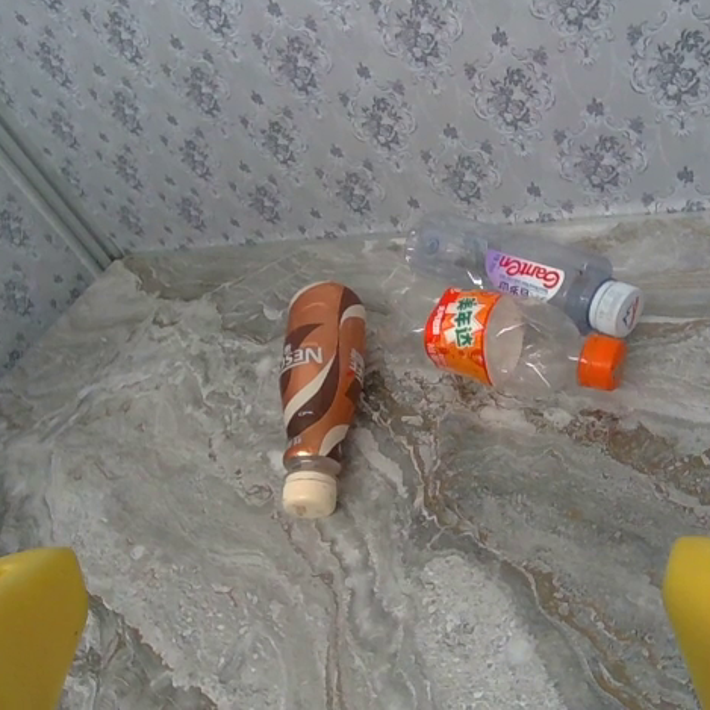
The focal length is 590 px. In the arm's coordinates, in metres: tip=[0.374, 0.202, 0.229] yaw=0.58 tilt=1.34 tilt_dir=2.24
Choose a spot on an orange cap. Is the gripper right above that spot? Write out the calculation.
Orange cap: pixel (603, 353)
Where the gripper would land: below the image
Offset right in the image: about 0.075 m
Offset up in the image: about 0.197 m
Image right, in the arm's axes = (cos(yaw), sin(yaw)) = (cos(0.58), sin(0.58)) = (0.836, 0.548)
Image up, in the arm's axes = (-sin(yaw), cos(yaw)) = (-0.548, 0.836)
Move = offset right * image right + offset up * image up = 0.075 * (0.836, 0.548) + 0.197 * (-0.548, 0.836) = (-0.045, 0.206) m
Goal = tip + move = (0.374, 0.202) + (-0.045, 0.206) = (0.329, 0.408) m
Distance to move = sqrt((-0.045)^2 + 0.206^2) = 0.211 m
Lined up (within 0.02 m)? 0.211 >= 0.02, so no
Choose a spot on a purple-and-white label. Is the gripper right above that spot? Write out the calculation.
Purple-and-white label: pixel (520, 277)
Where the gripper would land: below the image
Offset right in the image: about 0.047 m
Offset up in the image: about 0.271 m
Image right, in the arm's axes = (cos(yaw), sin(yaw)) = (cos(0.58), sin(0.58)) = (0.836, 0.548)
Image up, in the arm's axes = (-sin(yaw), cos(yaw)) = (-0.548, 0.836)
Move = offset right * image right + offset up * image up = 0.047 * (0.836, 0.548) + 0.271 * (-0.548, 0.836) = (-0.109, 0.252) m
Goal = tip + move = (0.374, 0.202) + (-0.109, 0.252) = (0.265, 0.454) m
Distance to move = sqrt((-0.109)^2 + 0.252^2) = 0.275 m
Lined up (within 0.02 m)? 0.275 >= 0.02, so no
